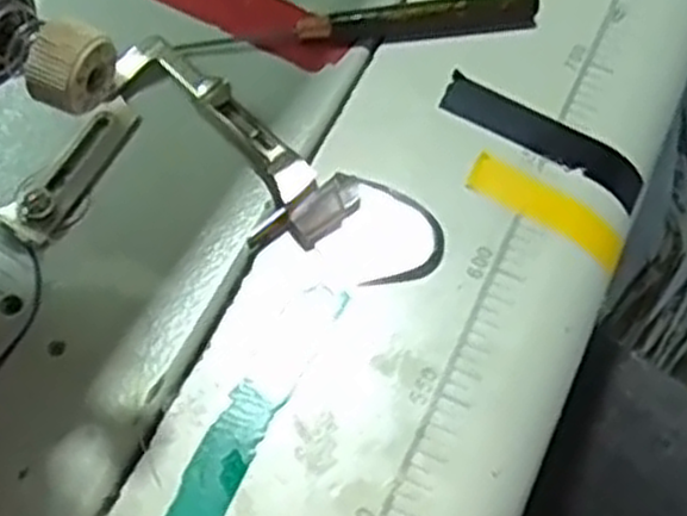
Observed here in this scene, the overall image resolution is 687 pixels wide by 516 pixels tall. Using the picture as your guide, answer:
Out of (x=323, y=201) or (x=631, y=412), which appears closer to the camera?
(x=323, y=201)

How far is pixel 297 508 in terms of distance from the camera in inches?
11.18

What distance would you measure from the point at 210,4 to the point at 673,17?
0.617 feet

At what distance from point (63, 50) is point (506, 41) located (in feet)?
0.691

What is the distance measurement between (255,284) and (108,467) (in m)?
0.076

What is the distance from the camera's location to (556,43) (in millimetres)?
368

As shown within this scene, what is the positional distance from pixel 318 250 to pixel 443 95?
3.16 inches

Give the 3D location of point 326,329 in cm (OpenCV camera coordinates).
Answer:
(-0.5, 2.3, 30.9)

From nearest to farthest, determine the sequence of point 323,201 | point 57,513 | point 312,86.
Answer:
1. point 57,513
2. point 323,201
3. point 312,86

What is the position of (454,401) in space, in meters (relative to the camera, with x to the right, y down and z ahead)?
(0.035, 0.046, 0.301)

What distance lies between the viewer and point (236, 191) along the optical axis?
331 mm

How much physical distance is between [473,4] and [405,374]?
0.155 m

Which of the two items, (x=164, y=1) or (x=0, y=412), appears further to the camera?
(x=164, y=1)

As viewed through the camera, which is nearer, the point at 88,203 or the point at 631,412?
the point at 88,203

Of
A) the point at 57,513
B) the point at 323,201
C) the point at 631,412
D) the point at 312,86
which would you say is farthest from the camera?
the point at 631,412

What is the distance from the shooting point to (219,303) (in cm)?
31.5

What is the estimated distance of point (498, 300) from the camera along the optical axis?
31.6cm

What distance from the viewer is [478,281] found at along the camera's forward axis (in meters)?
0.319

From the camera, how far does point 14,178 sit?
331 millimetres

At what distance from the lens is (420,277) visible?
0.319 metres

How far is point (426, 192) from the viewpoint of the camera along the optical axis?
1.090ft

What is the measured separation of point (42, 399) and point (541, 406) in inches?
6.30

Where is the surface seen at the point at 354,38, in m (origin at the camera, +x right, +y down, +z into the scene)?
(0.004, -0.085, 0.364)
